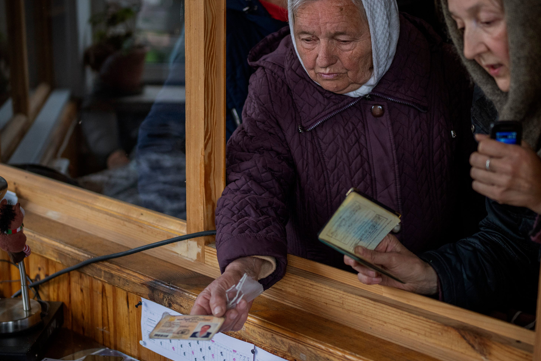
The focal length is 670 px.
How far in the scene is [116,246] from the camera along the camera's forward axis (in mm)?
1988

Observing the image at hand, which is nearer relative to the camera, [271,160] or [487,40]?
[487,40]

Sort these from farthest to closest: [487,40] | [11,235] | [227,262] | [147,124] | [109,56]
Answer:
[109,56] > [147,124] > [11,235] > [227,262] > [487,40]

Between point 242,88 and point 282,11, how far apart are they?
35 centimetres

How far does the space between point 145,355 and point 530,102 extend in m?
1.22

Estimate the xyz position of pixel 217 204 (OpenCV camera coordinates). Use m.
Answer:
(-0.13, 0.06, 1.63)

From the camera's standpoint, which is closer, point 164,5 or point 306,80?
point 306,80

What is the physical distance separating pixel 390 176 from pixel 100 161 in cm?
216

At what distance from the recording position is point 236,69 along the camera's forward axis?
7.26 feet

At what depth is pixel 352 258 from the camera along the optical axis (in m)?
1.38

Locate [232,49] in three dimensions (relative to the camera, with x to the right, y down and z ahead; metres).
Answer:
(-0.12, -0.43, 2.24)

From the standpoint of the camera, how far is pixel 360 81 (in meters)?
1.58

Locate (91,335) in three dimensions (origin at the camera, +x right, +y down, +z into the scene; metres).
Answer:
(-0.52, 0.45, 2.01)

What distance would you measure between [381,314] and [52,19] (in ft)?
13.3

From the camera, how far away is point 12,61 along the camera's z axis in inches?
153

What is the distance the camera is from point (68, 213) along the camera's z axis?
220 centimetres

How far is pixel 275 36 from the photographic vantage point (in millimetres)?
1831

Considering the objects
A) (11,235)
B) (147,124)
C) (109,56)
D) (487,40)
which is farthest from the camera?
(109,56)

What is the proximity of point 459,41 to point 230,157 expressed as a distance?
65cm

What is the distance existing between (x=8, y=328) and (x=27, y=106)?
2.22m

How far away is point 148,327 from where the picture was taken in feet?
5.92

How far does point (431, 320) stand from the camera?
4.44 ft

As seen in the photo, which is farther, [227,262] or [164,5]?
[164,5]
